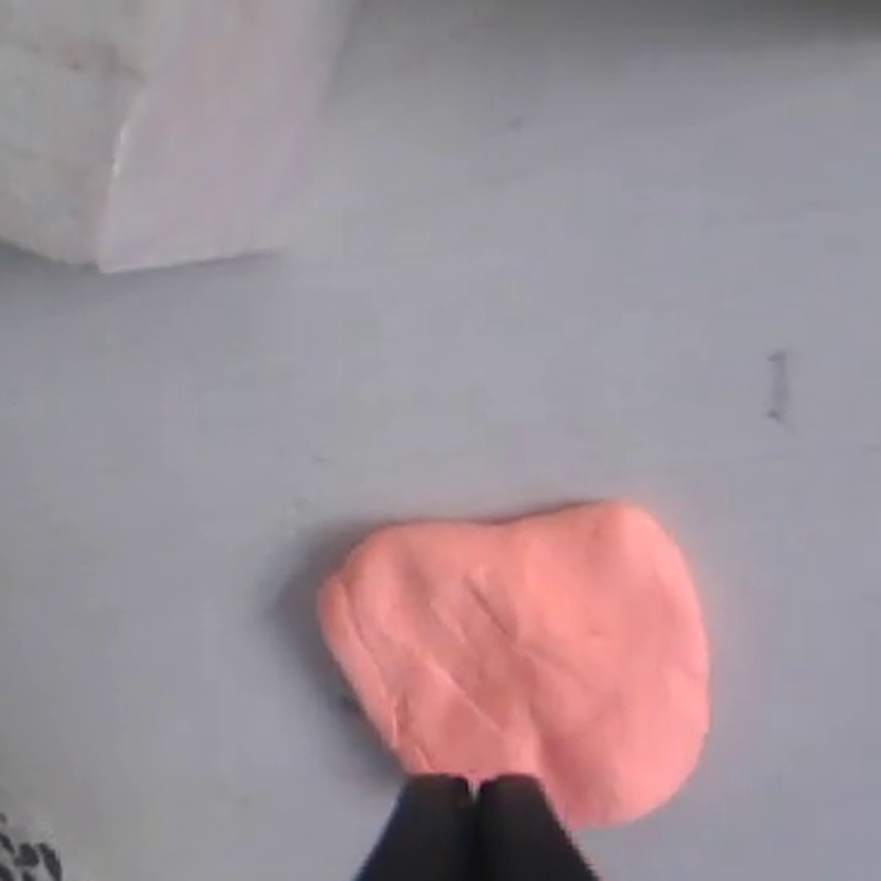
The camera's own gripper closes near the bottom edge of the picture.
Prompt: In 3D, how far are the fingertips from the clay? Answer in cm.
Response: 7 centimetres

